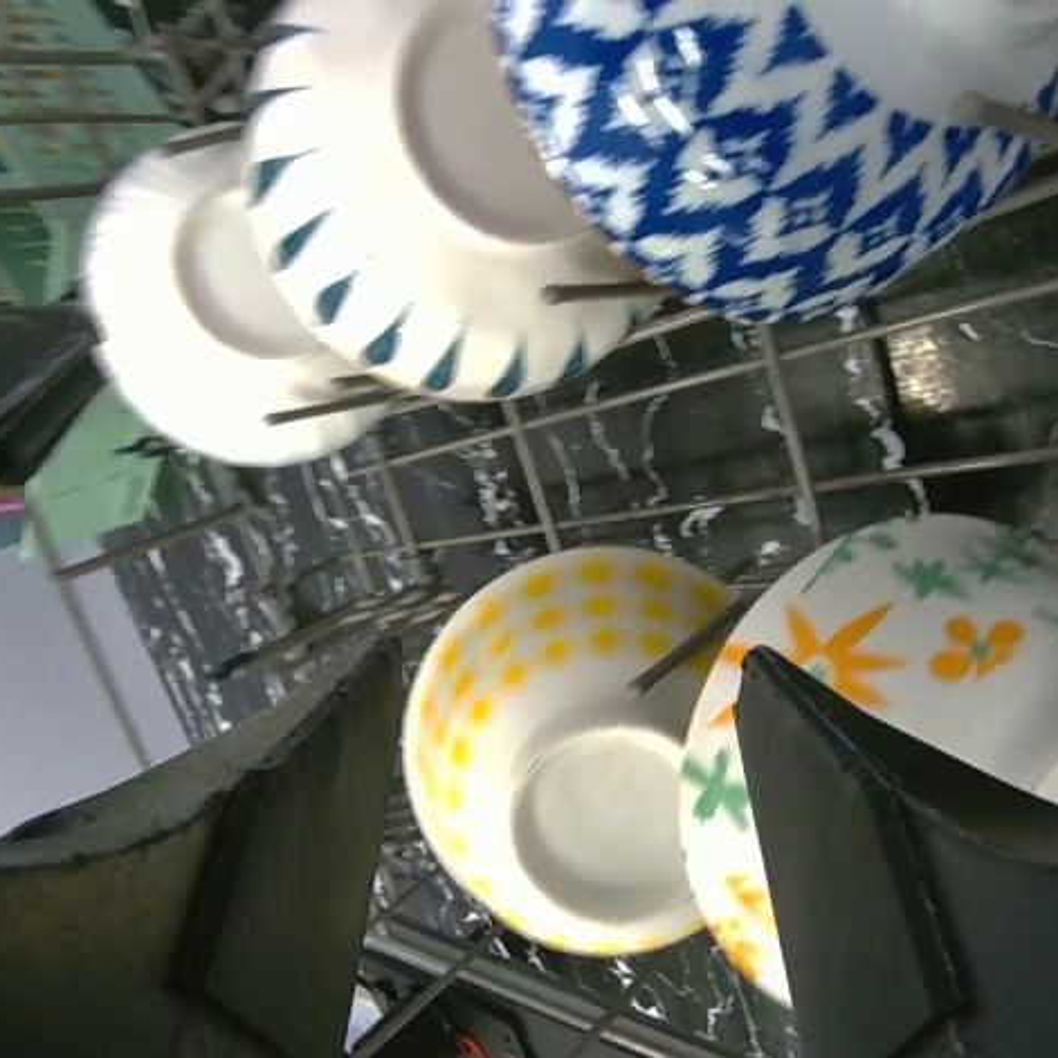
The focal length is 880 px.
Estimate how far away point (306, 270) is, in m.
0.198
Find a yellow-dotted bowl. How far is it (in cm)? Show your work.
Position in the image: (542, 773)
Opposite edges: (542, 941), (575, 552)
Apparent span = sqrt((575 - 542)**2 + (941 - 552)**2) = 390 px
Actual span ~ 10.3 cm
Distance = focal length * actual span / apparent span = 880 * 10.3 / 390 = 23.2 cm
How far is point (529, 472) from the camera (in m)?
0.382
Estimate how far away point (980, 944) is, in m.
0.061
